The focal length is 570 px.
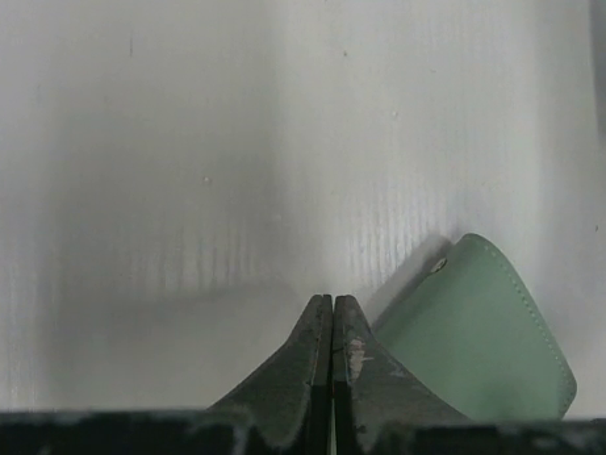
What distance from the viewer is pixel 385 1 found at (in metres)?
0.182

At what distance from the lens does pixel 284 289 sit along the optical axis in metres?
0.162

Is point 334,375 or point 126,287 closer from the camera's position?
point 334,375

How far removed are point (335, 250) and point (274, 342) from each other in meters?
0.033

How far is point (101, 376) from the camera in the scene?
140 mm

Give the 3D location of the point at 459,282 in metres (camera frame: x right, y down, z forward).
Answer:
(0.048, 0.017, 0.169)

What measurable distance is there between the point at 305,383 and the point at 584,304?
0.175 meters

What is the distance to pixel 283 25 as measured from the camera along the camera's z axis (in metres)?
0.166

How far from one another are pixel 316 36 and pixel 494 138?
0.076 meters

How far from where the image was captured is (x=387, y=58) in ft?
0.596

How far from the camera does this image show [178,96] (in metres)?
0.151

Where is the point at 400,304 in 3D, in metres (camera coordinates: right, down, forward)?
(0.031, 0.024, 0.178)

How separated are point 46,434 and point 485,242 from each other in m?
0.160

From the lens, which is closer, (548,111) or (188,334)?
(188,334)

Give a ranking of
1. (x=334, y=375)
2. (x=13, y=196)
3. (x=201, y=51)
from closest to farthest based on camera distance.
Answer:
(x=334, y=375) < (x=13, y=196) < (x=201, y=51)

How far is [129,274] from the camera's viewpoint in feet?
0.472

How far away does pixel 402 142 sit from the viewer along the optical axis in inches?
7.19

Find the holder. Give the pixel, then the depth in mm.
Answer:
[485, 333], 173 mm
